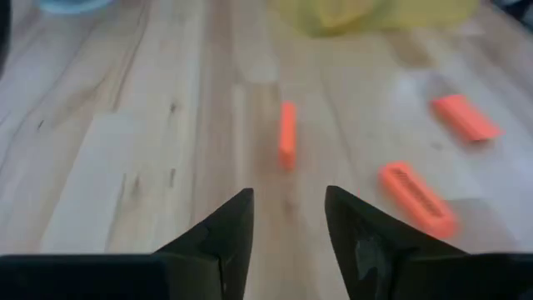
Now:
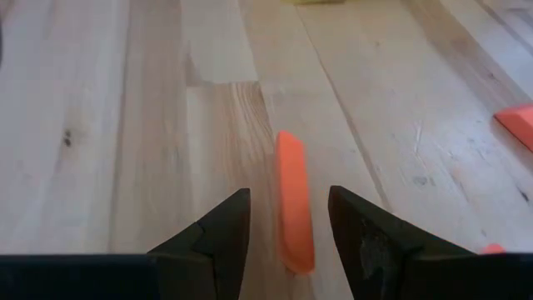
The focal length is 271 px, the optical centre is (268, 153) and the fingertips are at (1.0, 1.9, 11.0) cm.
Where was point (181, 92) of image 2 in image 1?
[233, 87]
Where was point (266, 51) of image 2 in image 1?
[284, 65]
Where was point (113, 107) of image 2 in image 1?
[195, 93]
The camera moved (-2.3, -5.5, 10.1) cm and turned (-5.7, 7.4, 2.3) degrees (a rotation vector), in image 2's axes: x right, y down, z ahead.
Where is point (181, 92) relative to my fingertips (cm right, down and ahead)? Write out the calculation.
Same point in image 1: (233, 87)
Lens distortion: small
Corrected for the turn = (233, 87) rotated by (5.7, -7.4, -2.3) degrees = (192, 58)
Shift in y = 58 - 92 = -34 px
Pixels from centre = 58 - 153 = -95 px
Depth = (focal length * move down - pixels from centre * move ahead) / shift = (271 * (-5.5) - (-95) * 10.1) / (-34) = (-1490.5 - (-959.5)) / (-34) = -531 / (-34) = 15.6 cm
Right of the camera = (x - centre x) * depth / focal length = (181 - 268) * 15.6 / 271 = -5.0 cm
Down from the camera = (y - centre y) * depth / focal length = (92 - 153) * 15.6 / 271 = -3.5 cm
Offset = (right, down, depth) - fingertips = (-5.0, -3.5, 15.6) - (1.0, 1.9, 11.0) = (-6.0, -5.4, 4.6) cm
Would closing now pinch that exact spot? no
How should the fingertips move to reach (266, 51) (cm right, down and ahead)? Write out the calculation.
Same point in image 1: (284, 65)
Lens distortion: small
Corrected for the turn = (284, 65) rotated by (5.7, -7.4, -2.3) degrees = (245, 34)
Shift in x = 245 - 266 = -21 px
Pixels from centre = 245 - 268 = -23 px
Depth = (focal length * move right - pixels from centre * move ahead) / shift = (271 * (-2.3) - (-23) * 10.1) / (-21) = (-623.3 - (-232.3)) / (-21) = -391 / (-21) = 18.6 cm
Right of the camera = (x - centre x) * depth / focal length = (266 - 268) * 18.6 / 271 = -0.1 cm
Down from the camera = (y - centre y) * depth / focal length = (51 - 153) * 18.6 / 271 = -7.0 cm
Offset = (right, down, depth) - fingertips = (-0.1, -7.0, 18.6) - (1.0, 1.9, 11.0) = (-1.1, -8.9, 7.6) cm
Would closing now pinch that exact spot? no
